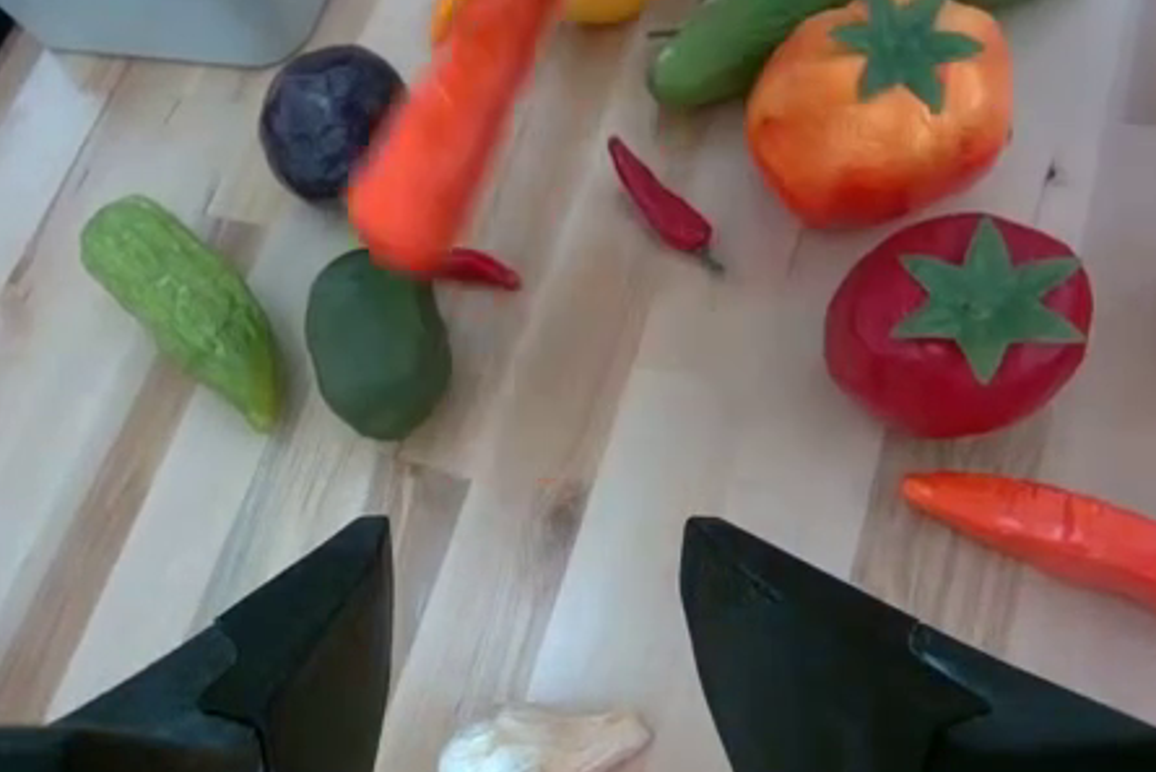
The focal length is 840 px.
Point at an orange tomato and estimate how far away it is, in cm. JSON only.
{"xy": [863, 154], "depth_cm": 26.4}
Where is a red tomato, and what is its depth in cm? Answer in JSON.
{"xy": [905, 375], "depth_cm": 23.8}
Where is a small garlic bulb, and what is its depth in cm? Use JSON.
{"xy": [523, 757], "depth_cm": 24.2}
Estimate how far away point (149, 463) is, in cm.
35.3
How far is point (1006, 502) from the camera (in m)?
0.246
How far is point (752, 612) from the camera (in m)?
0.085
